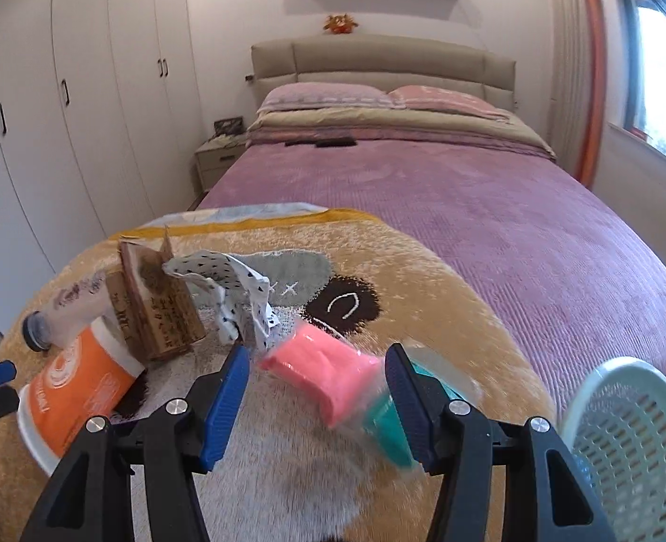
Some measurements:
Identify the one closer to the camera: the spot at <138, 296> or the spot at <433, 394>. -> the spot at <433, 394>
Guess how far the spot at <278, 183> is from the lens. Measure in cm. -> 90 cm
Need depth of the spot at <180, 138> from the camera. Measure in cm. -> 162 cm
what's the real distance the spot at <180, 138> to the spot at <463, 201>
Measure in cm. -> 178 cm
how far between the spot at <326, 528> and the spot at <433, 394>
Measure in cm. -> 10 cm
Estimate the true distance between the spot at <335, 104> and the spot at <278, 183>. Measure in cm. -> 71 cm
Answer this for the image: the spot at <326, 528> closer to the camera than the spot at <463, 201>? Answer yes or no. -> yes
How much distance separates the camera from the spot at <335, 104>, in cm? -> 130 cm
